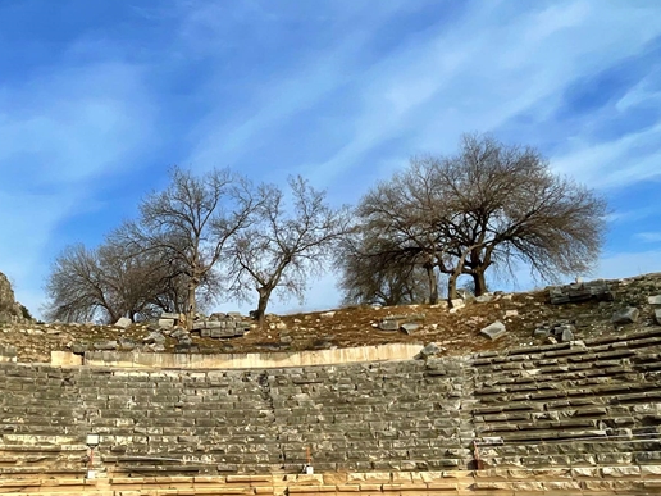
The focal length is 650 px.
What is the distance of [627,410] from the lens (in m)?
16.0

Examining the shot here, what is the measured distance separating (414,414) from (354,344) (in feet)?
19.4

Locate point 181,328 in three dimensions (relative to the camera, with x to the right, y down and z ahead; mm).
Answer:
(-6060, 3276, 25280)

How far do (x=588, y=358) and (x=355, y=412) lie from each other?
619 centimetres

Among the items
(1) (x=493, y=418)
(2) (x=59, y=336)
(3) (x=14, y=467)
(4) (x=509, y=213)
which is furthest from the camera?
(4) (x=509, y=213)

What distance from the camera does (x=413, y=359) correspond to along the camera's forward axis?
72.0 ft

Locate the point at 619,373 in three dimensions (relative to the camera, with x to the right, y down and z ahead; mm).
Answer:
(6734, 3118, 17642)

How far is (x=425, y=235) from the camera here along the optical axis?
31.2 metres

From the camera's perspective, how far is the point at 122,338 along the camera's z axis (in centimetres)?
2235

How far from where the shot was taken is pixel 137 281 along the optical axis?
1322 inches

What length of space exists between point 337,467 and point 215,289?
61.1 feet

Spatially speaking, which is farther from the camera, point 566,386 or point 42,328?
point 42,328

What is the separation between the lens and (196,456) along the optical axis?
51.5 feet

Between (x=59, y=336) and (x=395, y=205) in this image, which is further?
(x=395, y=205)

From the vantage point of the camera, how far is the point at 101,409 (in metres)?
17.0

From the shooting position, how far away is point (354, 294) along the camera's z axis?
110 ft

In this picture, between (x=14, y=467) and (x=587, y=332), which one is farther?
(x=587, y=332)

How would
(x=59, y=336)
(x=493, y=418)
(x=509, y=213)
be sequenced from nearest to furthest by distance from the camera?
1. (x=493, y=418)
2. (x=59, y=336)
3. (x=509, y=213)

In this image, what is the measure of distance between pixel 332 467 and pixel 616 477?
5.67 meters

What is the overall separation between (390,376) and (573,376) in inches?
190

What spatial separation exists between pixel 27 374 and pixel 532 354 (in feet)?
47.8

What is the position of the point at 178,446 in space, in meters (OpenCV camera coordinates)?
(-3.92, 5.09, 16.04)

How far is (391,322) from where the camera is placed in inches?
981
